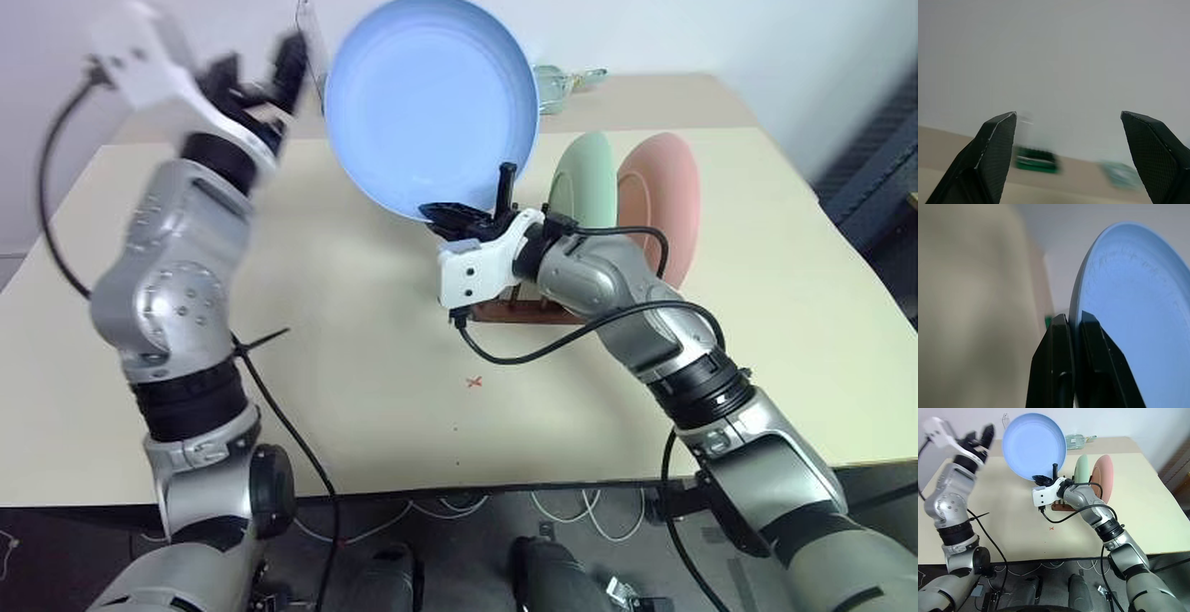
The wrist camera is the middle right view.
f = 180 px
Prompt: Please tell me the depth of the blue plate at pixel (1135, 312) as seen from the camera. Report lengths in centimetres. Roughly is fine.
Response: 15

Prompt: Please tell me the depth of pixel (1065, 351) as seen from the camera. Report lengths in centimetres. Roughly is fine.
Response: 6

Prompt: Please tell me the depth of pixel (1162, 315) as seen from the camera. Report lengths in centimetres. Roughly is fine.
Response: 18

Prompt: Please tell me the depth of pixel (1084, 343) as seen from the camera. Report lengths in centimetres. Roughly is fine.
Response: 7

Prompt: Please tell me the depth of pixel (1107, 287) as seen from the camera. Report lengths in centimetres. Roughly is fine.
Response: 14

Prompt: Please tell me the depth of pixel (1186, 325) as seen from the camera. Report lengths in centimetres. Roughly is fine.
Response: 20

